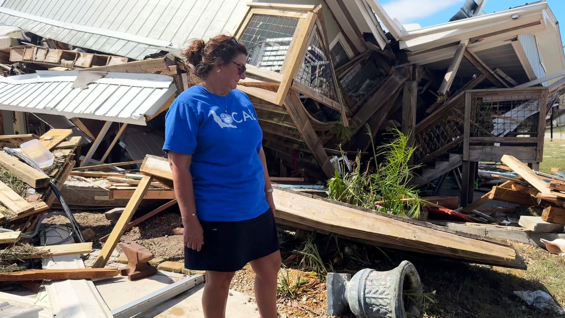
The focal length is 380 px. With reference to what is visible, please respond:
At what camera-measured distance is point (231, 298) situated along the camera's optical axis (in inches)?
119

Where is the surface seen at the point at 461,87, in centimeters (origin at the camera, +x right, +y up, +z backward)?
(396, 157, -843)

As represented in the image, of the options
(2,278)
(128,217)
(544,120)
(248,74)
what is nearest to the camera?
(2,278)

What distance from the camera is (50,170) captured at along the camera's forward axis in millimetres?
4483

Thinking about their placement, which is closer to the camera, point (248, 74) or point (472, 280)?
point (472, 280)

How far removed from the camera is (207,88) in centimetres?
206

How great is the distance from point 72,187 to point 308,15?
3.93 m

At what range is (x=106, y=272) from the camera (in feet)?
9.57

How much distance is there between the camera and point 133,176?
230 inches

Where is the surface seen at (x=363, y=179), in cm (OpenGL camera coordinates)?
(87, -22, -409)

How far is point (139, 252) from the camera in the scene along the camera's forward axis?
3.16 meters

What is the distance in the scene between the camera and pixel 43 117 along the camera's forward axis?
8029mm

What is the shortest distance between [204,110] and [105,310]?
141cm

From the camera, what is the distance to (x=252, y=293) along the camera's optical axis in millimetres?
3161

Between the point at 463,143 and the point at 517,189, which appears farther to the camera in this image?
the point at 463,143

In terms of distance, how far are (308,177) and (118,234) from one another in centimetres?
382

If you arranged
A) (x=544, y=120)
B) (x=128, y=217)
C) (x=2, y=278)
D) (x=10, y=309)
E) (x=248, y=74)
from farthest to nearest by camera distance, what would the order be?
1. (x=544, y=120)
2. (x=248, y=74)
3. (x=128, y=217)
4. (x=2, y=278)
5. (x=10, y=309)

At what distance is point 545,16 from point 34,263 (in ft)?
23.0

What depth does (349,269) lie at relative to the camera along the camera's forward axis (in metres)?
3.55

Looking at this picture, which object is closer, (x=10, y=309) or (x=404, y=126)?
(x=10, y=309)

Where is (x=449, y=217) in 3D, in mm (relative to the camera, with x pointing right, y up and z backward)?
(2311, -800, -5254)

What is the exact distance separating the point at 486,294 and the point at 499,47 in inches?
203

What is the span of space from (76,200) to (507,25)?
677 centimetres
